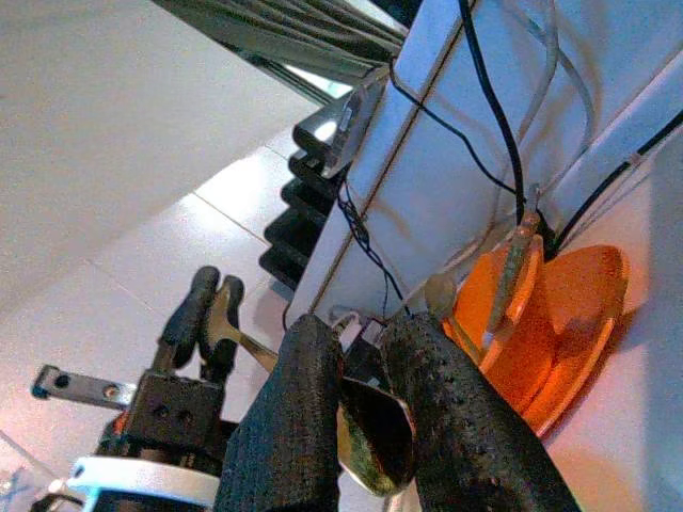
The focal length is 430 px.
pixel (625, 52) or the spoon at pixel (374, 436) farther away - Pixel (625, 52).
pixel (477, 458) distance from viewpoint - 0.06 m.
camera-nearest of pixel (384, 170) and pixel (600, 188) - Pixel (600, 188).
measured depth of pixel (382, 252) - 0.63 m.
measured depth of pixel (522, 40) - 0.37 m.
pixel (654, 152) depth estimate - 0.35 m.
distance from the spoon at pixel (374, 436) to pixel (477, 458) - 0.03 m.
